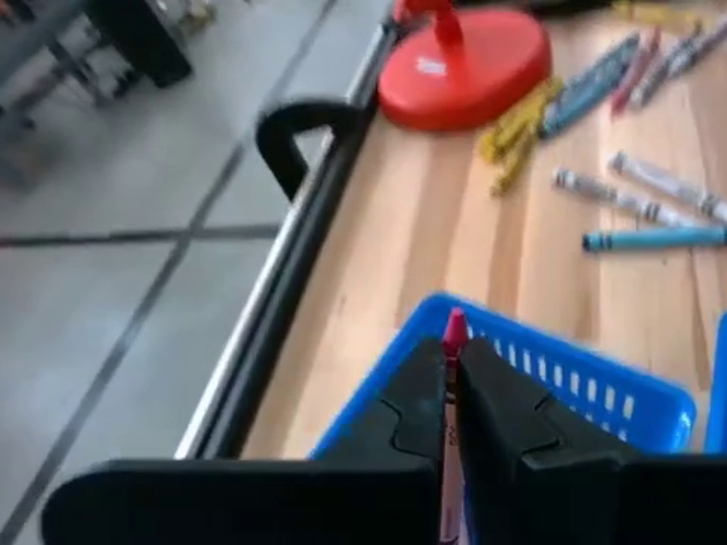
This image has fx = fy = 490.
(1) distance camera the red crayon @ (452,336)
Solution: 10 centimetres
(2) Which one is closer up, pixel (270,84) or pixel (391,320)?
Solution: Pixel (391,320)
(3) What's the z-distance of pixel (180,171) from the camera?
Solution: 237 centimetres
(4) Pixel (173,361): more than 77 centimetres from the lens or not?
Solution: Yes
